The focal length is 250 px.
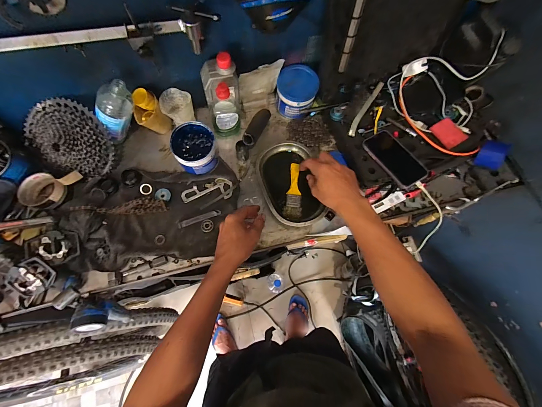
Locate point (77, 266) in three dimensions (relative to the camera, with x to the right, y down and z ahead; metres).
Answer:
(-0.429, 0.139, 0.544)

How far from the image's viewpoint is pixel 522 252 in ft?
2.329

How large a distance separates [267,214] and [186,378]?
1.190ft

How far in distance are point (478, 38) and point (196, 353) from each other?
83.8cm

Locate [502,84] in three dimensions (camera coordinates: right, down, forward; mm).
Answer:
(596, -308, 659)

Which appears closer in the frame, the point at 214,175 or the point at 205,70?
the point at 205,70

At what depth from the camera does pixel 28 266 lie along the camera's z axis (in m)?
0.482

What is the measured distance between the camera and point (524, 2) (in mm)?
576

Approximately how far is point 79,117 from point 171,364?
536 mm

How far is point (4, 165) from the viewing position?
519 millimetres

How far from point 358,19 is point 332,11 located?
0.052 meters

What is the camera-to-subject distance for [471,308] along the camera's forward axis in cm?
88.5

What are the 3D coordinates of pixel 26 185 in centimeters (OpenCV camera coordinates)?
(-54.7, -4.0, 54.3)

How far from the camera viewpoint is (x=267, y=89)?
674 millimetres

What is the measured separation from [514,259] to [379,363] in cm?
72.1

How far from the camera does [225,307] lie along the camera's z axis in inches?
50.83

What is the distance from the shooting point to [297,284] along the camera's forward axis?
134.4cm

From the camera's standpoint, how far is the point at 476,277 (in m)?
0.861

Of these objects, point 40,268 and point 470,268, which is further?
point 470,268

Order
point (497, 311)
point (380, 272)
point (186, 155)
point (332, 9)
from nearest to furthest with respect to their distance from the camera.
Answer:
point (380, 272) → point (332, 9) → point (186, 155) → point (497, 311)

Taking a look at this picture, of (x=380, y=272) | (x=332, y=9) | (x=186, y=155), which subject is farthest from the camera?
(x=186, y=155)

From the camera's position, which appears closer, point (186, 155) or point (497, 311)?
point (186, 155)

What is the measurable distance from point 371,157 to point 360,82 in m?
0.206
